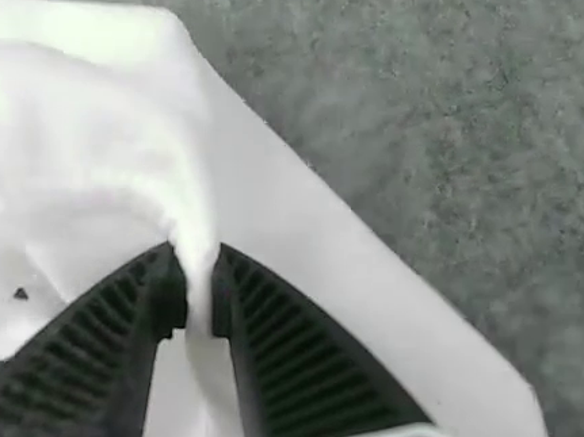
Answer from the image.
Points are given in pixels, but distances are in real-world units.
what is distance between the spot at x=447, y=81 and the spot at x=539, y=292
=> 68 millimetres
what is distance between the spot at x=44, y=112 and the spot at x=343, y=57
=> 94 millimetres
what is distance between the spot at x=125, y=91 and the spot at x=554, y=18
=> 143 millimetres
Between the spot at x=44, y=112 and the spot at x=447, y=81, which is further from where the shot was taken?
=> the spot at x=447, y=81
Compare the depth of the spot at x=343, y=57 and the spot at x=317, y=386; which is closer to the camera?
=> the spot at x=317, y=386
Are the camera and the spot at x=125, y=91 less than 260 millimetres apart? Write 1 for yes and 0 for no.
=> 1
